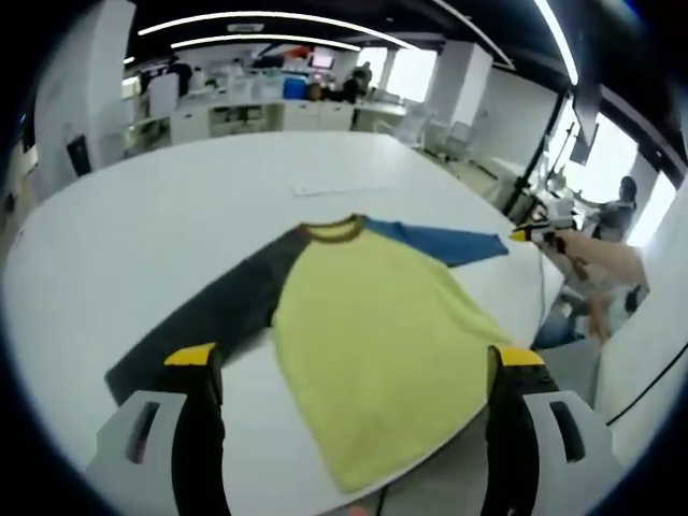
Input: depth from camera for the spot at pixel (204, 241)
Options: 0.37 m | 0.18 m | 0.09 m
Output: 0.37 m
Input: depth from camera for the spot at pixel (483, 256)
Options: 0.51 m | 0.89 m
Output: 0.51 m
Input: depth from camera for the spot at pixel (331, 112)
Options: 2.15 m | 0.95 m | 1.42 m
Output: 2.15 m
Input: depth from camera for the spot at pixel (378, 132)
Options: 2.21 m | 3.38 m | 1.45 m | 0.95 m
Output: 2.21 m
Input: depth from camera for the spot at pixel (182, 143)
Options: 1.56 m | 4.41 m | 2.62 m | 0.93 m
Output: 1.56 m
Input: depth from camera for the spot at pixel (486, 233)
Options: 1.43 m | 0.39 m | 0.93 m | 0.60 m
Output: 0.60 m
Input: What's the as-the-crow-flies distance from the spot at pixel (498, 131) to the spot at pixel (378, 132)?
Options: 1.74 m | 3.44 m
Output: 3.44 m
